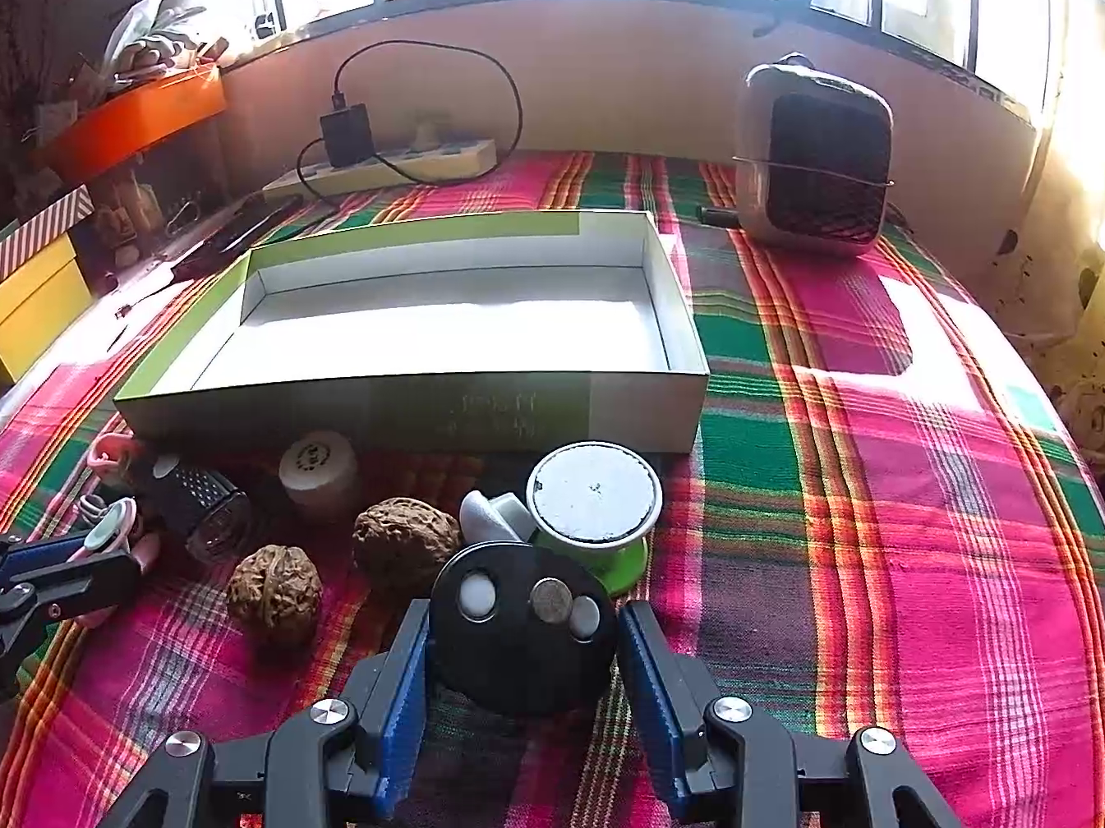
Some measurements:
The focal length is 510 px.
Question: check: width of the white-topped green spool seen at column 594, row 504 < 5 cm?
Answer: yes

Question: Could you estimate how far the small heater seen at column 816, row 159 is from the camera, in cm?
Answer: approx. 23.1 cm

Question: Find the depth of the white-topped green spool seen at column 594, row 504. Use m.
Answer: approx. 0.124 m

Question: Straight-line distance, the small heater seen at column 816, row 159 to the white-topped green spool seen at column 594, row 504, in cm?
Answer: approx. 29.3 cm

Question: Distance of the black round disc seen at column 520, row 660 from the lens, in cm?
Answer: approx. 10.6 cm

